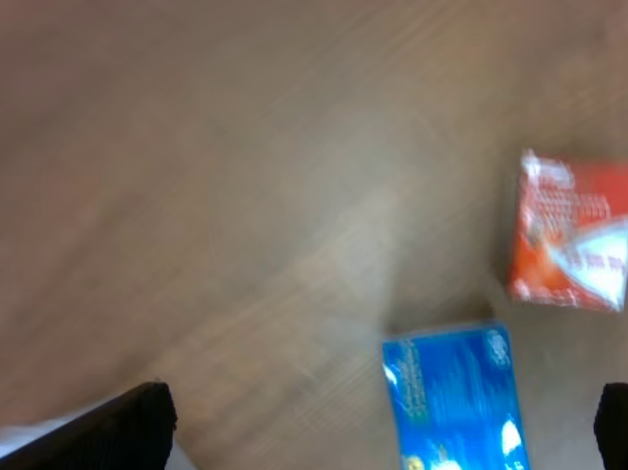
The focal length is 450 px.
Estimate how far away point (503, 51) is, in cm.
29.9
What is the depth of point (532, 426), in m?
0.304
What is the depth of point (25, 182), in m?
0.338
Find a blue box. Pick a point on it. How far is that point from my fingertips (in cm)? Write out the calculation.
Where the fingertips would meet: at (377, 408), depth ~ 9.5 cm
Blue box: at (447, 369), depth ~ 28.0 cm
Forward = object depth - fingertip depth = 28.0 - 9.5 = 18.5 cm
Right of the fingertips ~ 4.4 cm
Down from the fingertips ~ 4.4 cm
Distance = sqrt(forward**2 + right**2 + down**2) = sqrt(18.5**2 + 4.4**2 + 4.4**2) = 19.5 cm
